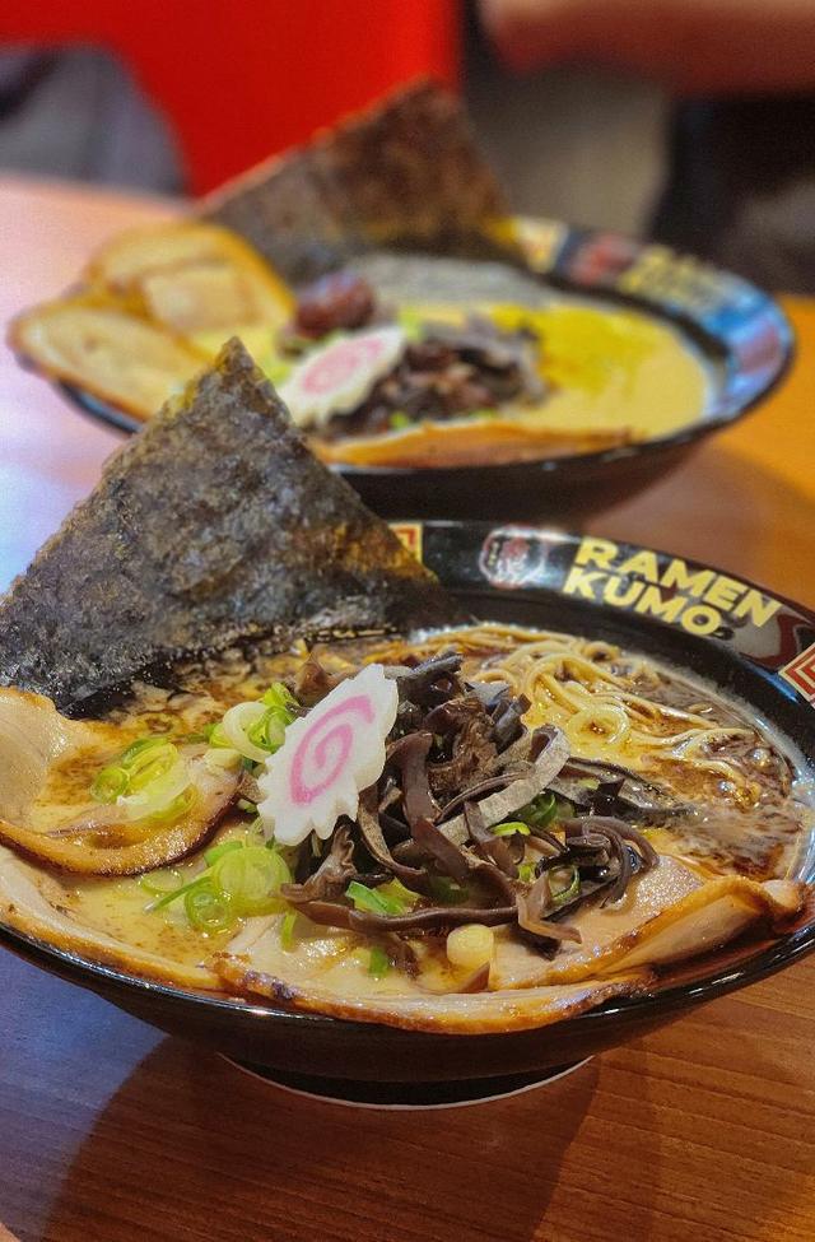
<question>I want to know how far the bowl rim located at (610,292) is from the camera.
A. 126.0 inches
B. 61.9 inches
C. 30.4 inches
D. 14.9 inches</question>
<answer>C. 30.4 inches</answer>
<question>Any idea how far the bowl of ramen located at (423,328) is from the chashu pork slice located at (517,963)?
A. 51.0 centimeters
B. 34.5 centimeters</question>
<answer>B. 34.5 centimeters</answer>
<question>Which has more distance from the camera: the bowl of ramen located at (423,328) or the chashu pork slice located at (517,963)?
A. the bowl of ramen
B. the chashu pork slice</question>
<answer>A. the bowl of ramen</answer>
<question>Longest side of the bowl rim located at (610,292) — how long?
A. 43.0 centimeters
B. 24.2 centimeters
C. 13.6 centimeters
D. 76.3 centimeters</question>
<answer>B. 24.2 centimeters</answer>
